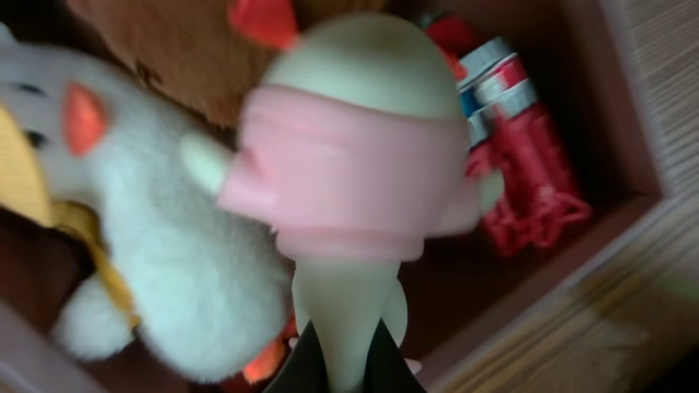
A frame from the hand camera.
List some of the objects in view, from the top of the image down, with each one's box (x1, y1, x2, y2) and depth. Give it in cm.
1. brown box: [400, 0, 664, 391], 12.4 cm
2. red toy robot: [427, 16, 591, 257], 12.4 cm
3. white plush duck: [0, 25, 291, 382], 11.0 cm

